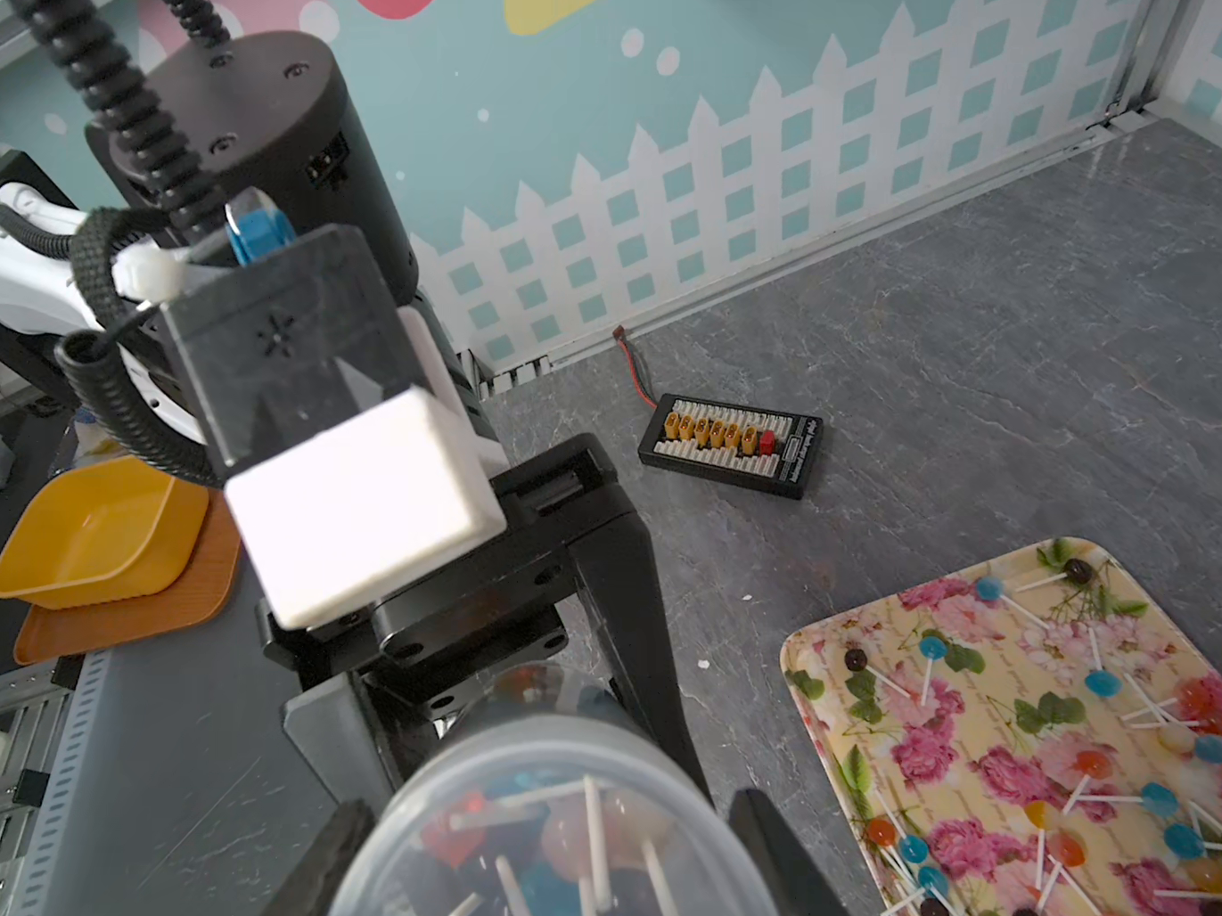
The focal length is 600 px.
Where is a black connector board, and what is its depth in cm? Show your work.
Location: (732, 445)
Endpoints: (651, 423), (811, 459)
Apparent span = √((811 − 651)² + (459 − 423)²) = 164 px
True span ≈ 14.0 cm
Depth = focal length × true span / apparent span = 600 × 14.0 / 164 = 51.2 cm
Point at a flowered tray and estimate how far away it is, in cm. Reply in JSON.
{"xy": [946, 764], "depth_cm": 36.6}
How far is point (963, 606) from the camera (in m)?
0.406
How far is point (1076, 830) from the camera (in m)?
0.331
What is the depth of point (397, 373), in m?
0.072
